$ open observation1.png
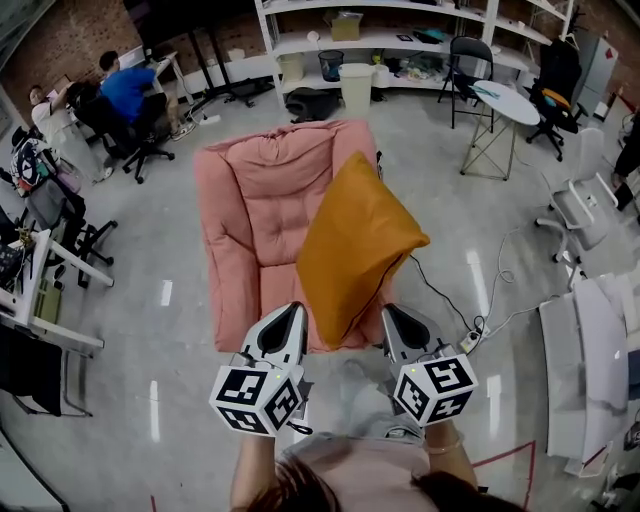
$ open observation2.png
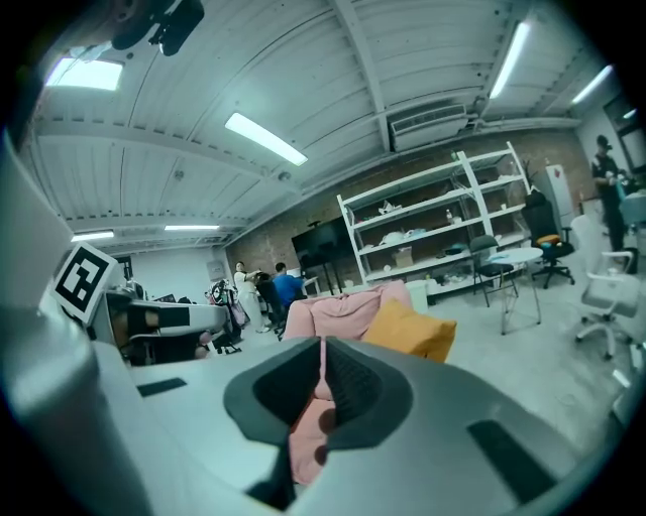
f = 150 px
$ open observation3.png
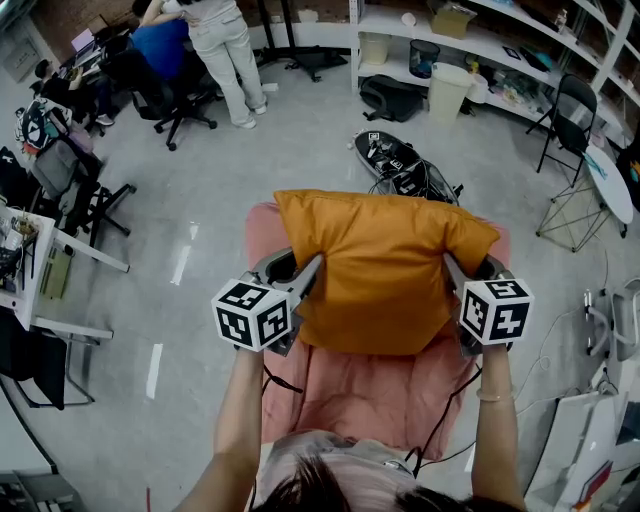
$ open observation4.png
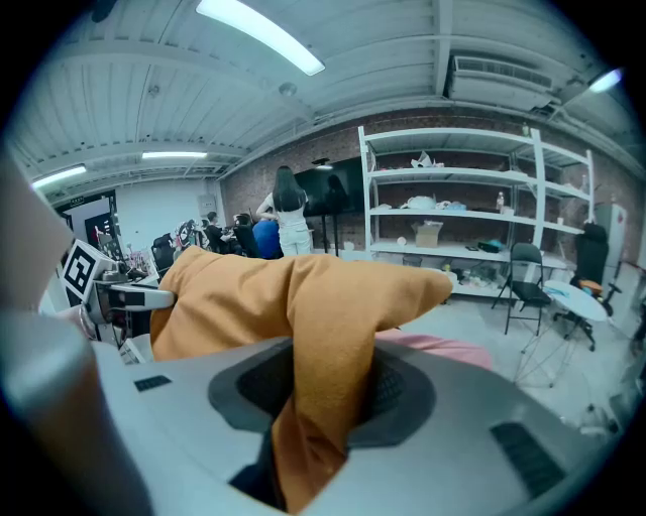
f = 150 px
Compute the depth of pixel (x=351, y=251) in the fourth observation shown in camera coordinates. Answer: Looks like 2.54 metres.
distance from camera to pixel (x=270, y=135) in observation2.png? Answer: Roughly 1.29 metres.
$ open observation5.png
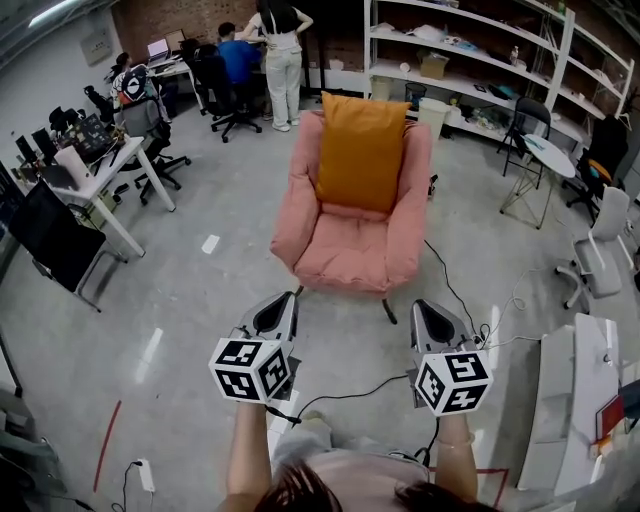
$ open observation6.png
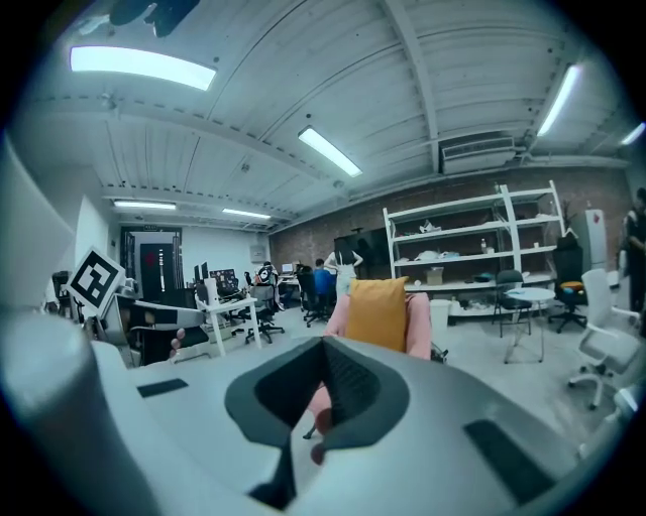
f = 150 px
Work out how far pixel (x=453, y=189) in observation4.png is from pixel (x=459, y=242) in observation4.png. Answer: 0.70 metres
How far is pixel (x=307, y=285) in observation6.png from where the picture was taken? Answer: 2.68 metres, roughly.
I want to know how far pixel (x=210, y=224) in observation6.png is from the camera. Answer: 3.84 metres or so.
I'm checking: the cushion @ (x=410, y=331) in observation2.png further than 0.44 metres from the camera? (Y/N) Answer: N
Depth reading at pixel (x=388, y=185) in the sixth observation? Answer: I'd say 2.91 metres.
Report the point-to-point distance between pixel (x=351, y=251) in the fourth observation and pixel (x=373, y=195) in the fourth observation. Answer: About 0.97 metres, straight-line.
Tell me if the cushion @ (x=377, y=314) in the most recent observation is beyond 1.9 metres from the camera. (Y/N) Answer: N
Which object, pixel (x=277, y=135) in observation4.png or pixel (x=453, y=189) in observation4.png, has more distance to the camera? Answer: Pixel (x=277, y=135) in observation4.png is the farther one.
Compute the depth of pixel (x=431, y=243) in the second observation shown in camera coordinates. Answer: Somewhere near 2.32 metres.
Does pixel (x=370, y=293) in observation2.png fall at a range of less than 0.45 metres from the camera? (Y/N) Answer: N
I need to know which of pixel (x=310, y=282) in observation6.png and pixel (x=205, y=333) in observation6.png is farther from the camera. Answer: Pixel (x=310, y=282) in observation6.png is further.
